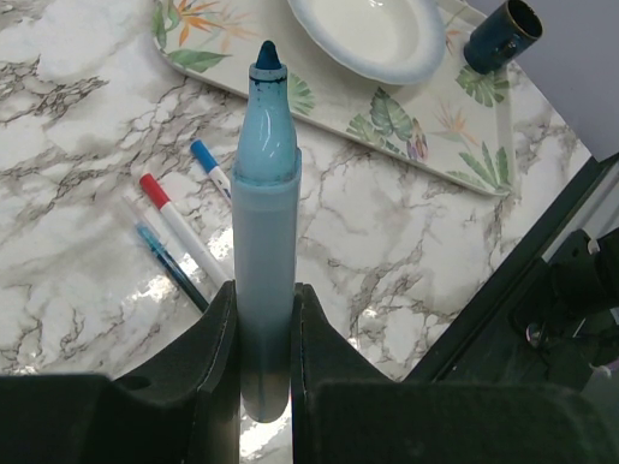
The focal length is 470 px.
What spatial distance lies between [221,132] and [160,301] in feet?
0.563

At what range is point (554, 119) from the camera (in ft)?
2.302

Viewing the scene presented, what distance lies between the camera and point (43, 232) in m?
0.344

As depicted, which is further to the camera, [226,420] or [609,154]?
[609,154]

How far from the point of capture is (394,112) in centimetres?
54.7

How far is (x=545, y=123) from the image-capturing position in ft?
2.252

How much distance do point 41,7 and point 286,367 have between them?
17.33 inches

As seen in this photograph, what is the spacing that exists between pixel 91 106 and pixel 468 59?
491mm

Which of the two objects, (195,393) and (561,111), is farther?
(561,111)

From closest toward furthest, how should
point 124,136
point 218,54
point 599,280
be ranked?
point 124,136 → point 218,54 → point 599,280

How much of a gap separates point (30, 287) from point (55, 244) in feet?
0.120

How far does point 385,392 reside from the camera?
34mm

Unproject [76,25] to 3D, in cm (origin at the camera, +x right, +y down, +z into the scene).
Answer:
(-21.3, -18.8, 41.8)

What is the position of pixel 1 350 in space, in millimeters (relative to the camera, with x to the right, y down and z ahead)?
(-208, 80, 306)

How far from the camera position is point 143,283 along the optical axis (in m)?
0.363

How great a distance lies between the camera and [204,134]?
43.5cm

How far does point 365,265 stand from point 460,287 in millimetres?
117

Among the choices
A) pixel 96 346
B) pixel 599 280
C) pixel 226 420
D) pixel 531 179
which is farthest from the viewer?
pixel 531 179

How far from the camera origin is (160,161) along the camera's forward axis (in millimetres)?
406

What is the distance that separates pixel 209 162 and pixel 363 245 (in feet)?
0.553

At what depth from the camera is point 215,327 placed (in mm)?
102

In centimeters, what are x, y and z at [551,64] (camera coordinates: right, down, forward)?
(37.1, -25.8, 73.3)
